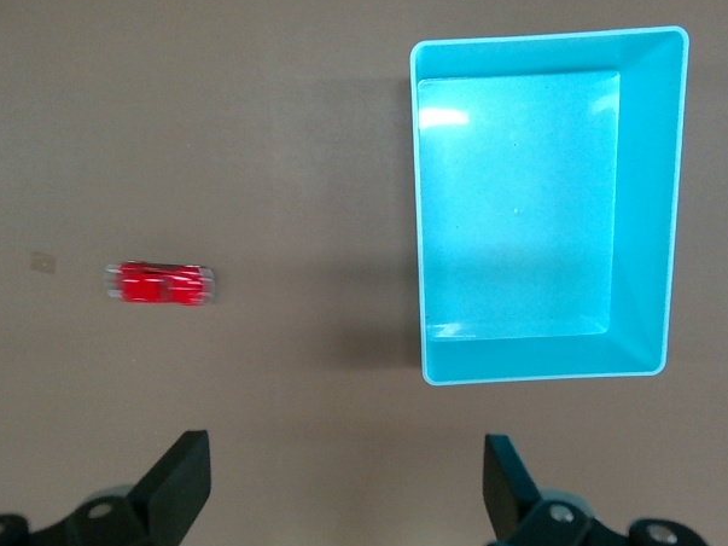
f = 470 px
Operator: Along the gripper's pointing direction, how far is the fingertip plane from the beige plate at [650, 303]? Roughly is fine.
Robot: Not in frame
Operator: Does the TCP fall short of the box at [669, 201] after 30 inches along its heading? True or false?
Robot: False
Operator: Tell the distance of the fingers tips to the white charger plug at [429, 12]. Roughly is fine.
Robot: Not in the image
